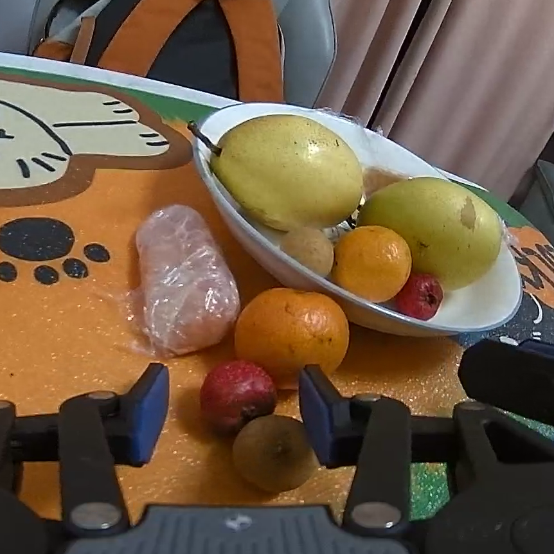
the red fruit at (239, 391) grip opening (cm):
2.6
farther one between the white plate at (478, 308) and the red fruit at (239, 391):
white plate
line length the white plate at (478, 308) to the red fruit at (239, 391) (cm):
15.3
